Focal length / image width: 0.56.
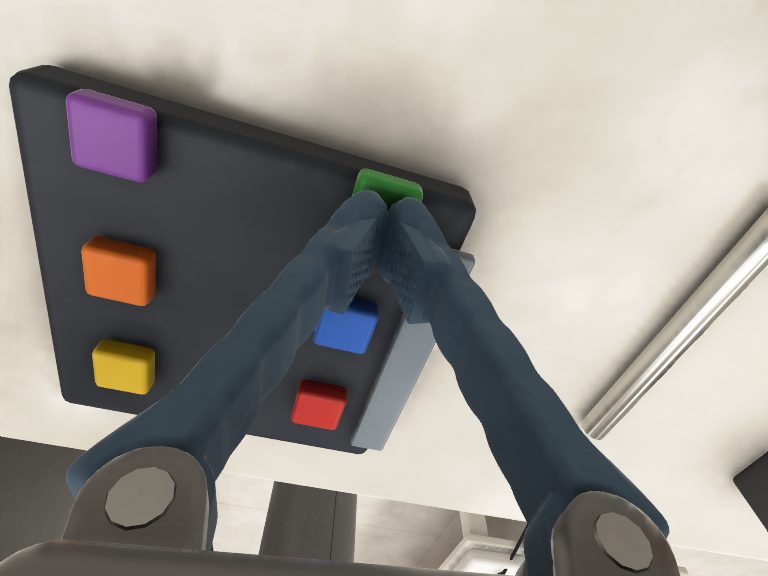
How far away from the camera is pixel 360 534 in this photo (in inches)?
88.28

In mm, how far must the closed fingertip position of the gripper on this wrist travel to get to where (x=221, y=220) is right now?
68

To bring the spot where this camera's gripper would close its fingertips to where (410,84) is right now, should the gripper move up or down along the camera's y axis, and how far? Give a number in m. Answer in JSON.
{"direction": "up", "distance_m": 0.058}

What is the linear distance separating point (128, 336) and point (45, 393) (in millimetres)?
115

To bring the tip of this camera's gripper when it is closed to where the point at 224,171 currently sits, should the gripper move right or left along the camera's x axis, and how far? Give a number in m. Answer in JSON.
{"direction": "left", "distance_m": 0.061}

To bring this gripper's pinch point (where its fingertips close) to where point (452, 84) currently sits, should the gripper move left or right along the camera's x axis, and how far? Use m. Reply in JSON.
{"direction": "right", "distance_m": 0.028}

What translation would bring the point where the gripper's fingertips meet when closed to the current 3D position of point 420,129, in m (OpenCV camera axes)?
(0.016, -0.044, 0.011)

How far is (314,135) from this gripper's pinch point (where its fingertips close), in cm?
5.3

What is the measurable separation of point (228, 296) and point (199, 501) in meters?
0.149

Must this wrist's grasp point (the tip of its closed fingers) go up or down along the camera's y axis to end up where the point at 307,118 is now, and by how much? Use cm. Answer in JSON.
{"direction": "up", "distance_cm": 4.8}

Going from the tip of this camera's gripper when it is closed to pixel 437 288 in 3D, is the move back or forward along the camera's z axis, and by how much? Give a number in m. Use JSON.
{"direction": "back", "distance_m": 0.036}

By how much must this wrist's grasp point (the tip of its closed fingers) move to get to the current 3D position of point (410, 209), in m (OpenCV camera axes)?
(0.010, -0.005, -0.019)

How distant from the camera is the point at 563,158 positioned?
19.4 centimetres

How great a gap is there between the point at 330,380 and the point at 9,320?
18.2 cm

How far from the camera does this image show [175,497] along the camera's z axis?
0.216 feet

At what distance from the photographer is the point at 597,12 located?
0.533 ft

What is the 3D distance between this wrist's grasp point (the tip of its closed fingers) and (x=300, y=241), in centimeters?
3.8

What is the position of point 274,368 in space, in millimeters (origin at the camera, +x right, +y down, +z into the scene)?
(-27, 20, 109)

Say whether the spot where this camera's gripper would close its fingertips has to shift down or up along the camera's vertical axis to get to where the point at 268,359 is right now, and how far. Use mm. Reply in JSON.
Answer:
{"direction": "down", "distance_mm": 40}

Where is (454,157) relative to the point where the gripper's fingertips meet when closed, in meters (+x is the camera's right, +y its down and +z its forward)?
(0.031, -0.034, 0.018)
